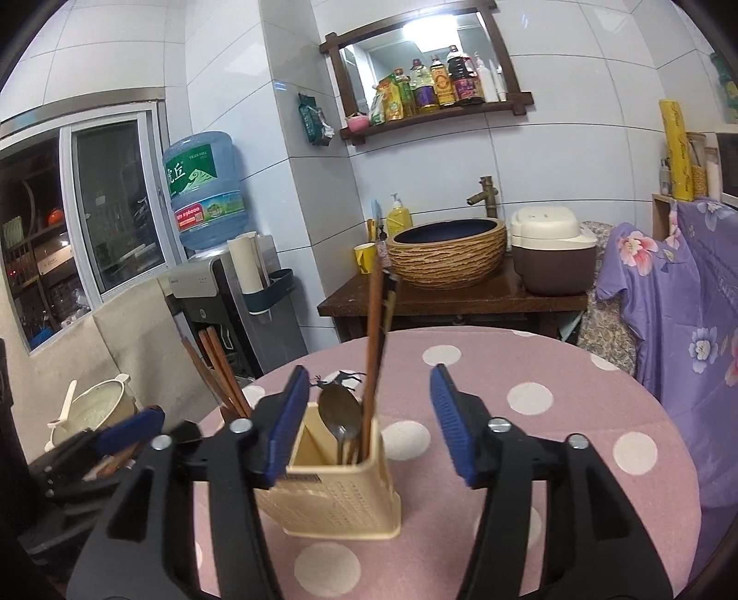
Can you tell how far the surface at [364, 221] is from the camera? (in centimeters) 121.6
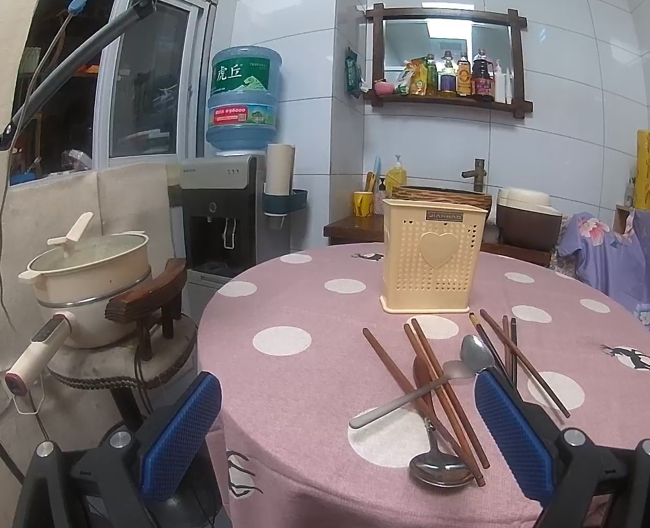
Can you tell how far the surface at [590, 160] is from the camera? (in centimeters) 102.5
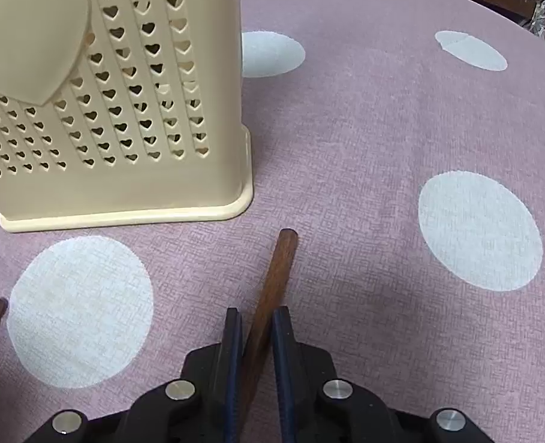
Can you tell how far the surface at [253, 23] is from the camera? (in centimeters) 27.6
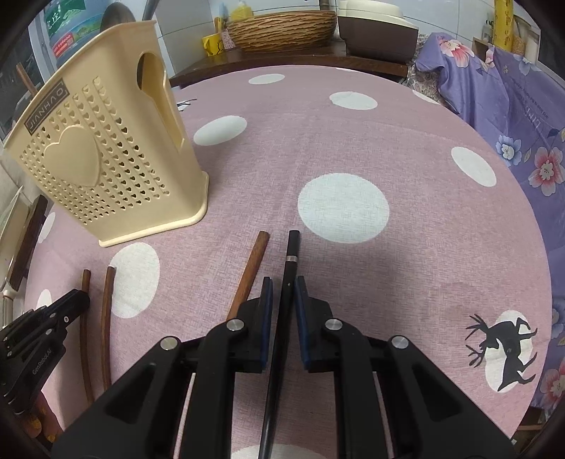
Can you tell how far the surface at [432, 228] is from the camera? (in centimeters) 14.1
